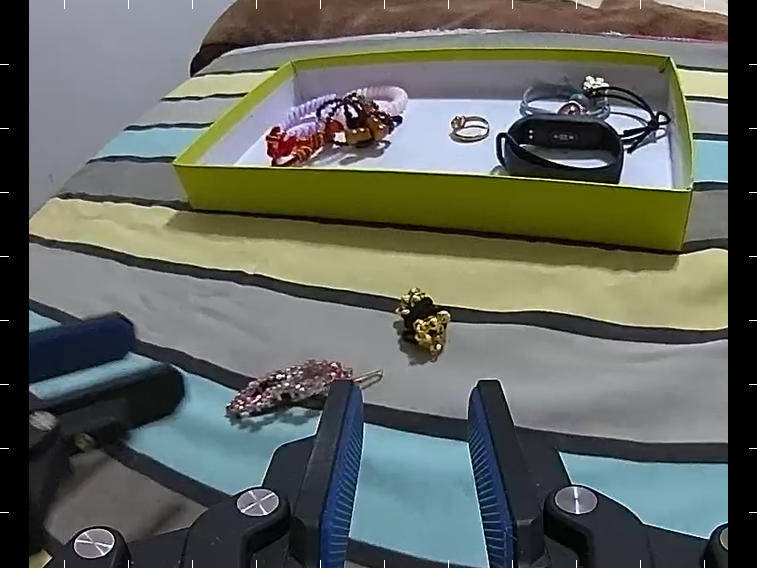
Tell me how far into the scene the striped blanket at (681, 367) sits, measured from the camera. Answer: 17.5 cm
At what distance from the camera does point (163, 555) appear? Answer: 7.4 cm
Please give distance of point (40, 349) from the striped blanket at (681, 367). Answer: 22.8 cm
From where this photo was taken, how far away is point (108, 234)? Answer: 33.2 cm
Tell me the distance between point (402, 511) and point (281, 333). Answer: 9.9 cm
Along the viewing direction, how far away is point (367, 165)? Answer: 31.5 cm
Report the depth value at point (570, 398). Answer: 18.0 cm
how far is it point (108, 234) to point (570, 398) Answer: 29.9 cm
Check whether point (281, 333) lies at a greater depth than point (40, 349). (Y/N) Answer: Y
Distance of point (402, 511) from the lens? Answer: 16.5 cm
